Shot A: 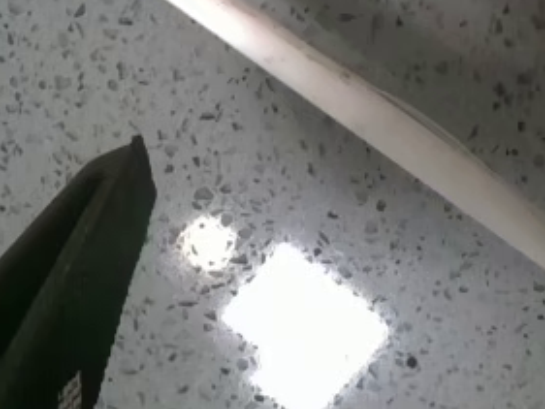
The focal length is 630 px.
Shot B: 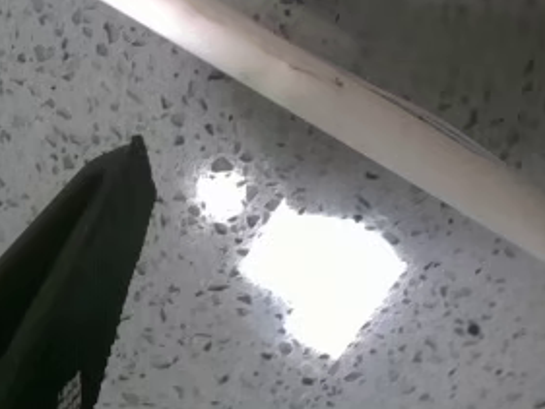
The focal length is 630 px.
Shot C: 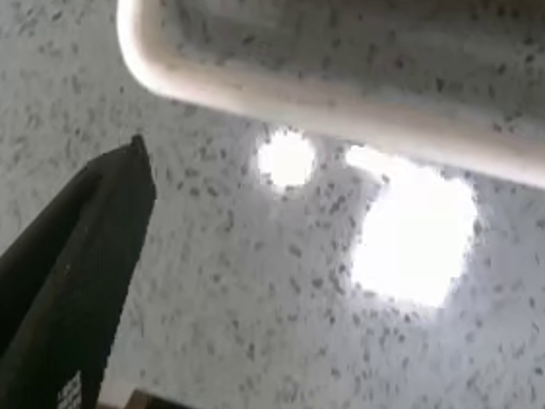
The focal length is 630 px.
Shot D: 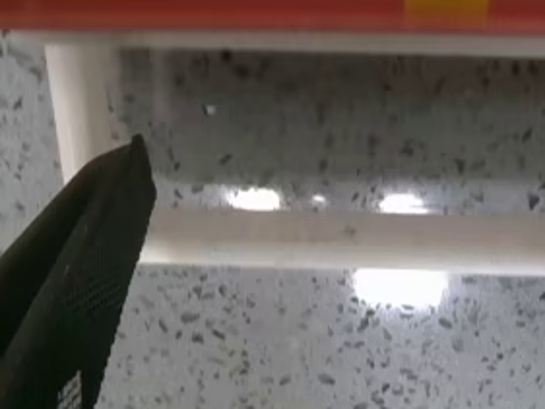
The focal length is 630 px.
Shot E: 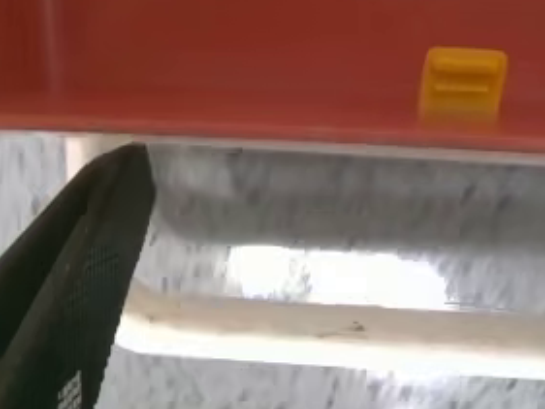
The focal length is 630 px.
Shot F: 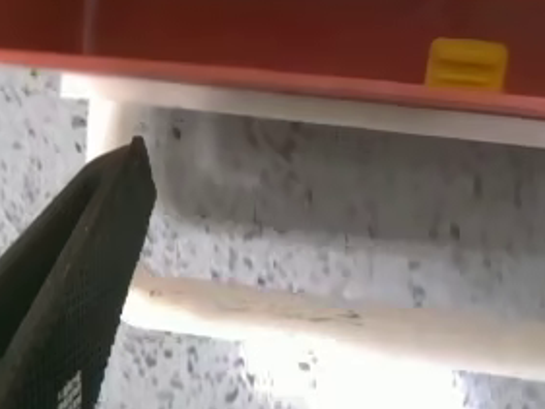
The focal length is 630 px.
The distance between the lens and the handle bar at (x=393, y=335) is 0.139 meters.
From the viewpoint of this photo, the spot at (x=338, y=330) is 0.140 meters away.
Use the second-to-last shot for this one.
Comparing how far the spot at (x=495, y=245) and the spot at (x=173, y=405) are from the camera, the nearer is the spot at (x=495, y=245).
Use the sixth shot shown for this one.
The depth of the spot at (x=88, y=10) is 0.165 meters.
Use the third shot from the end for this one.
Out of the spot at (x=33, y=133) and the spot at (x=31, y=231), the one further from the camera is the spot at (x=33, y=133).
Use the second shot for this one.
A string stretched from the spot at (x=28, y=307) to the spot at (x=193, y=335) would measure 0.097 meters.
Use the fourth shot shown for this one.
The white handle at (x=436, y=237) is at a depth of 0.134 meters.
